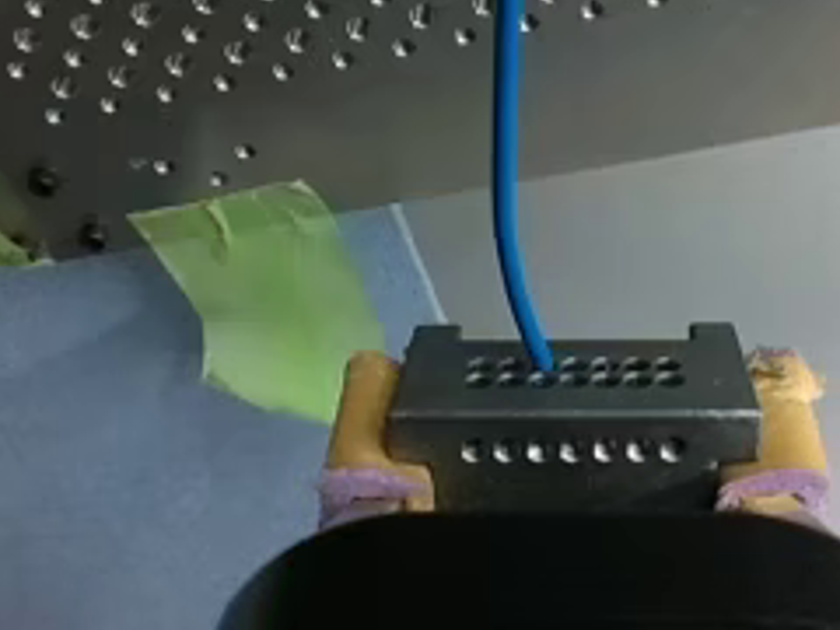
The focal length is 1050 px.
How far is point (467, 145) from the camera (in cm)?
36.2
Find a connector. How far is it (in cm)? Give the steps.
Position in the image: (572, 404)
Endpoints: (386, 420), (757, 415)
Span in pixels = √((757 - 386)² + (420 - 415)²) = 371 px
Physical span ≈ 4.0 cm
Distance from the camera = focal length · physical span / span in pixels = 1050 · 4.0 / 371 = 11.3 cm
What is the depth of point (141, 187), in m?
0.374
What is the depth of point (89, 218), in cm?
38.6
